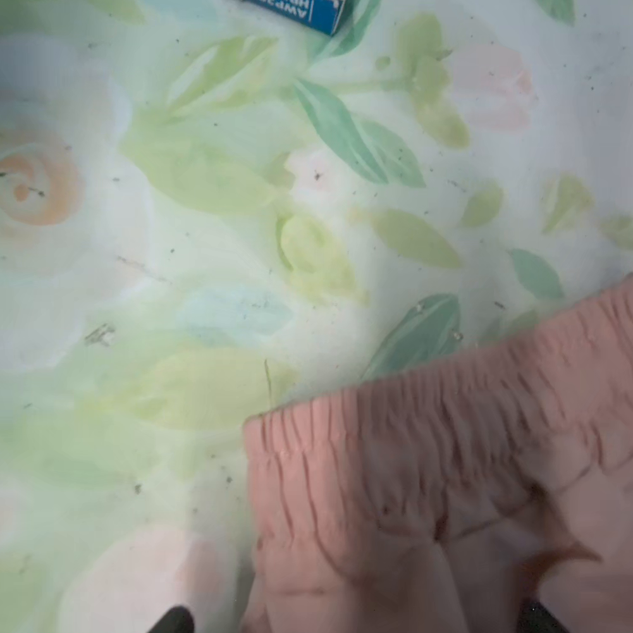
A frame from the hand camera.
Q1. In the gripper's frame, what is the left/right and up/down move toward the small blue-and-white box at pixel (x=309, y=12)? (in centimeters) Format: JSON Use signs: + is right and down.
A1. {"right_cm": -1.1, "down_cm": -12.8}

Q2. How far must I push the gripper forward so the fingertips line up with the small blue-and-white box? (in centimeters) Format: JSON
A2. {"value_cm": 12.7}

